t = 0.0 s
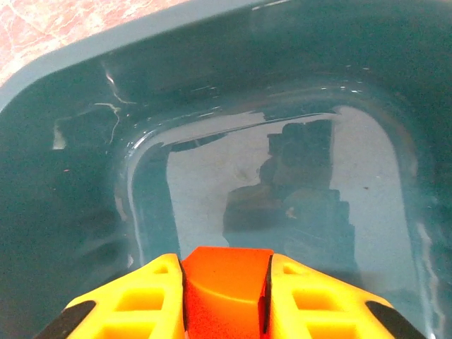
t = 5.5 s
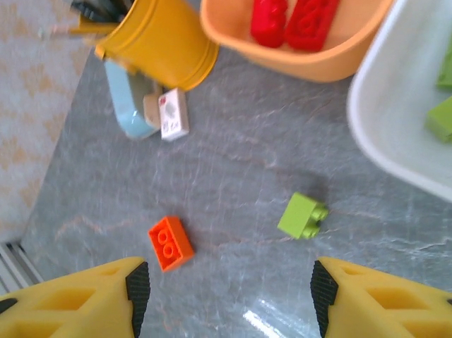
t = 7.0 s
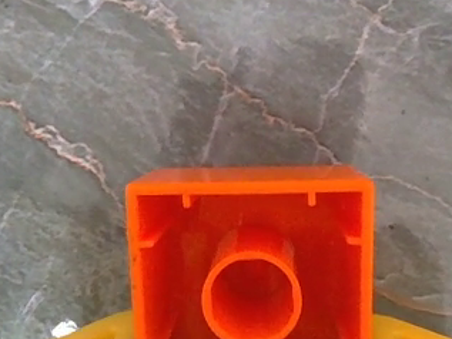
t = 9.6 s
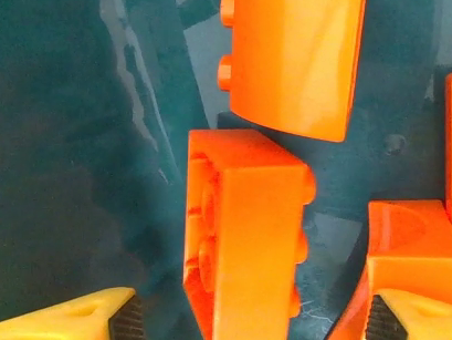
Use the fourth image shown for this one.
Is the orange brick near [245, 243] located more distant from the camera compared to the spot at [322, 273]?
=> nope
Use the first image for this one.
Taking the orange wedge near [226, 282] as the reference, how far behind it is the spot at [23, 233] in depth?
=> 0.03 m
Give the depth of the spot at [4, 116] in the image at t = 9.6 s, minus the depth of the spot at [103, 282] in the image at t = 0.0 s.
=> -0.03 m
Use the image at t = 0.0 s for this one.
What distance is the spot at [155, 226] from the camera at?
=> 0.14 m
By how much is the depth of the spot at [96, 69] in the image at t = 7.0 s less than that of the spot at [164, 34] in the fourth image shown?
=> 0.02 m
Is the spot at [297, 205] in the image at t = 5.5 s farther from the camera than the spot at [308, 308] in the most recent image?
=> yep
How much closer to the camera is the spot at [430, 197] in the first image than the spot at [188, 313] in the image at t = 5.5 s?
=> 0.18 m
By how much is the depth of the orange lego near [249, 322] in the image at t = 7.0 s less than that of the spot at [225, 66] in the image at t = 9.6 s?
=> 0.02 m
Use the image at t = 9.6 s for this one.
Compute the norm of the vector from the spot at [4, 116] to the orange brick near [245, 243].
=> 0.06 m
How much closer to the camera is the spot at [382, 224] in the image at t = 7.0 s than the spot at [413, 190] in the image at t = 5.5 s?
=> 0.11 m
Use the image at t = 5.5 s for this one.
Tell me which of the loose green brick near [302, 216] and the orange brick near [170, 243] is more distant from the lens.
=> the orange brick
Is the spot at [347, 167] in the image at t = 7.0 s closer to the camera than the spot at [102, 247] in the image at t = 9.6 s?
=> yep
